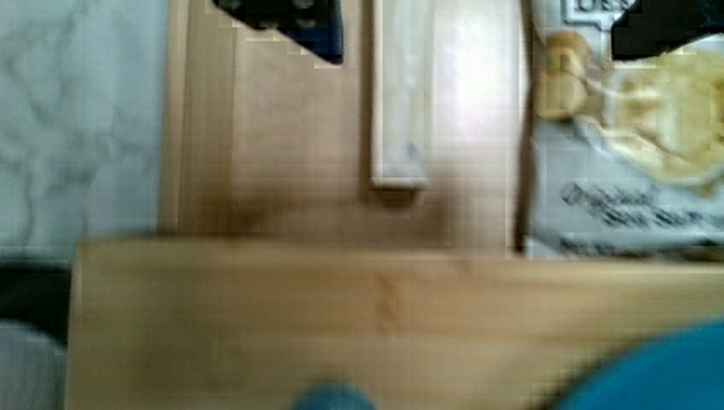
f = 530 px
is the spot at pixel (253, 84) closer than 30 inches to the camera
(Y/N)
Y
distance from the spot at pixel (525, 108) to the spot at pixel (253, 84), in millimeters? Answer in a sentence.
The segment joining the spot at pixel (525, 108) and the spot at pixel (253, 84) has a length of 156 millimeters.
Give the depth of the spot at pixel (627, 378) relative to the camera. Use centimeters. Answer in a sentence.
The camera sees the spot at pixel (627, 378) at a depth of 18 centimeters.
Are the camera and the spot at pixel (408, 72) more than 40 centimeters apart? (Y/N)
N
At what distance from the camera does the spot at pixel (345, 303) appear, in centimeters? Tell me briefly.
The depth of the spot at pixel (345, 303) is 20 centimeters.
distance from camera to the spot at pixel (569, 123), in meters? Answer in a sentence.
The spot at pixel (569, 123) is at a depth of 0.27 meters.
